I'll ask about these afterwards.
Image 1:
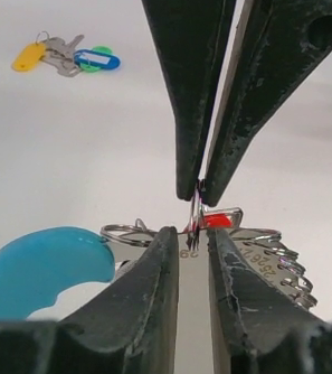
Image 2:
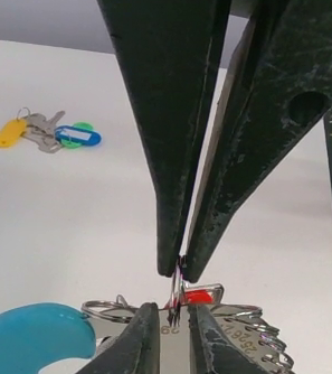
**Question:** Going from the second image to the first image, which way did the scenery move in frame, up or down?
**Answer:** up

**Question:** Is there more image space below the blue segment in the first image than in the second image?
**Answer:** yes

